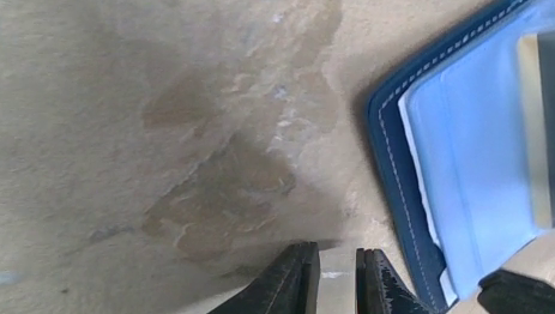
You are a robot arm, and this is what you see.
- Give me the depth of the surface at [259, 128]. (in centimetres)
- 13.1 centimetres
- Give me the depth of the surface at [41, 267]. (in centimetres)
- 12.2 centimetres
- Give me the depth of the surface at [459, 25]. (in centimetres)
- 14.3 centimetres
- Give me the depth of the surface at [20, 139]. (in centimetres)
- 11.1 centimetres
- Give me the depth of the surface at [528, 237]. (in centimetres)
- 18.2 centimetres
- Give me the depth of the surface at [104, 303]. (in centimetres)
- 13.2 centimetres
